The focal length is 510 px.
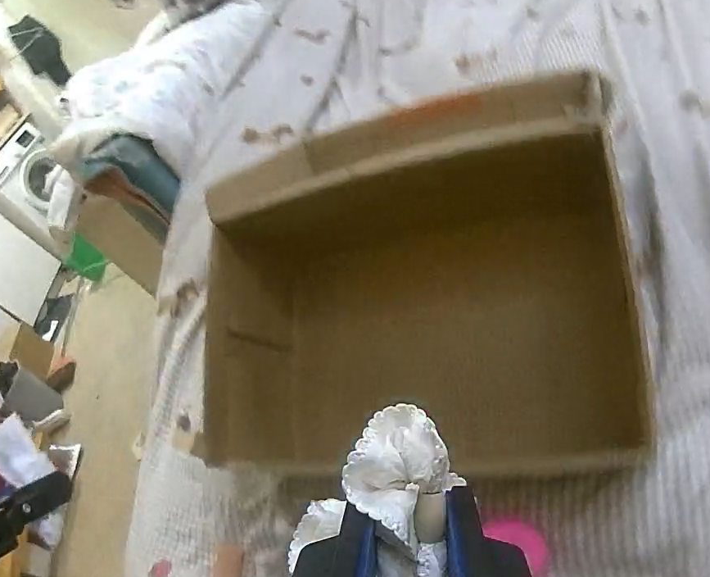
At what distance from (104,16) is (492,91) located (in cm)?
359.6

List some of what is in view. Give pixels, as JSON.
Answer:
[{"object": "cream lace-trimmed sock", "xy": [400, 467]}]

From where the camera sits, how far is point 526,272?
350mm

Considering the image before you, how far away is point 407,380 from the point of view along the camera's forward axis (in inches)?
14.56

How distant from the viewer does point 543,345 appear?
1.074ft

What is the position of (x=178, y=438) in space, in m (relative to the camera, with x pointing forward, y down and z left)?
(0.469, 0.144, 0.180)

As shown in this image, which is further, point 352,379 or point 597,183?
point 352,379

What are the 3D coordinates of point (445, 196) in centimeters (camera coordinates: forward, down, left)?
(34.0, -6.4, -6.0)

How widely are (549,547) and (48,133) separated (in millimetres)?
3451

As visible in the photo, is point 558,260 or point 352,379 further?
point 352,379

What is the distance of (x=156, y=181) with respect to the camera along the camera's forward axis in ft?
2.25

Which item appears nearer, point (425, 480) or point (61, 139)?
point (425, 480)

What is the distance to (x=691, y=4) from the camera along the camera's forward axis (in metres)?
0.54

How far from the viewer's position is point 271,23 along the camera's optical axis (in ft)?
3.18

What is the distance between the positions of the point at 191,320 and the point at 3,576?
1.30m

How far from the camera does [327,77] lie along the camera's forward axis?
2.694ft

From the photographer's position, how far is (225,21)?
94.5 cm

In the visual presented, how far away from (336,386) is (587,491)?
0.701ft
